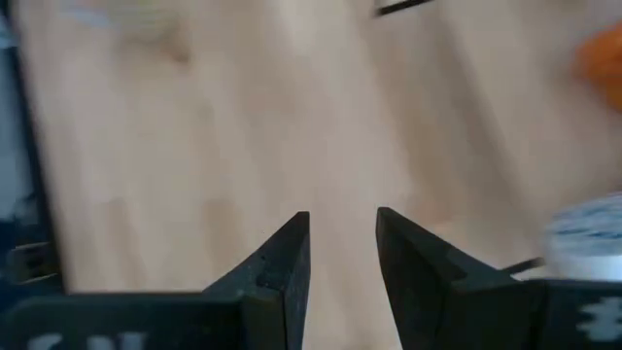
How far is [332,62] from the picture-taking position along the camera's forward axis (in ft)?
1.475

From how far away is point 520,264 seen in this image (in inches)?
16.07

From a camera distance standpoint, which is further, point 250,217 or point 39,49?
point 39,49

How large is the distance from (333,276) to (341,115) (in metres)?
0.218

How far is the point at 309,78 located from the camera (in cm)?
44.7

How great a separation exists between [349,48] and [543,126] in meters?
0.293

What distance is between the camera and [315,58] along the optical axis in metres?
0.451

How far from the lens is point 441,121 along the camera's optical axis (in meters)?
0.436

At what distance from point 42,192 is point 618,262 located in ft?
2.111

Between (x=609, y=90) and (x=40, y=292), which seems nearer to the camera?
(x=40, y=292)

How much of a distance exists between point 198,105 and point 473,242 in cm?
41.8

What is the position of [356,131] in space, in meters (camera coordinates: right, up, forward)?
(0.063, 0.062, 0.435)

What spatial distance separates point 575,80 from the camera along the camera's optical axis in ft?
1.449

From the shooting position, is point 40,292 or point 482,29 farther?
point 482,29

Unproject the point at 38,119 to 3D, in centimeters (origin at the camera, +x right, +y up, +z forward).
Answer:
(-38.8, 8.2, 44.4)

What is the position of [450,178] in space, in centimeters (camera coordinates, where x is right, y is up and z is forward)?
(19.0, -0.2, 42.5)

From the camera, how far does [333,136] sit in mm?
435

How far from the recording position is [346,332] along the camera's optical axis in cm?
39.8

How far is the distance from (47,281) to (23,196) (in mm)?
126

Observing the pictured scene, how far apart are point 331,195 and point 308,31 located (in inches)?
9.50

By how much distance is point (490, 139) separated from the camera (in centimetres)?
43.2
